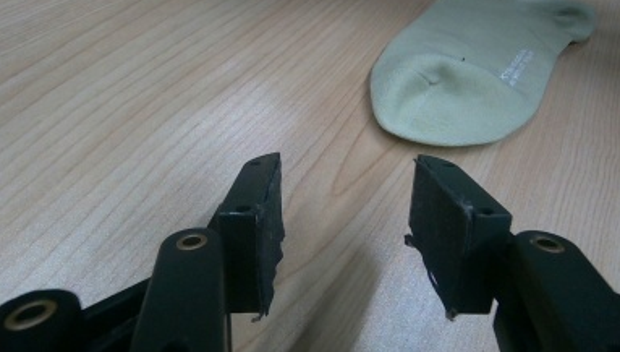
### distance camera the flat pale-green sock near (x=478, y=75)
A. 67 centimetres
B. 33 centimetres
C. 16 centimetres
C. 16 centimetres

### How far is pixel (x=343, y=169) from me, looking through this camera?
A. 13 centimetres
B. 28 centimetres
A. 13 centimetres

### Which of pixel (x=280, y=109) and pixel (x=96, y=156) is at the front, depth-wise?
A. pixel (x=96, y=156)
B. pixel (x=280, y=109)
A. pixel (x=96, y=156)

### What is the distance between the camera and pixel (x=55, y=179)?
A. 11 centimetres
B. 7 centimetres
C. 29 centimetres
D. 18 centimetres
A. 11 centimetres

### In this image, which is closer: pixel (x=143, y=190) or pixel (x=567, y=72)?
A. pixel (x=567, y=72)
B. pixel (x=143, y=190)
B. pixel (x=143, y=190)

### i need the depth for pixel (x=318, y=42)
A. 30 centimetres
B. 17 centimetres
B. 17 centimetres

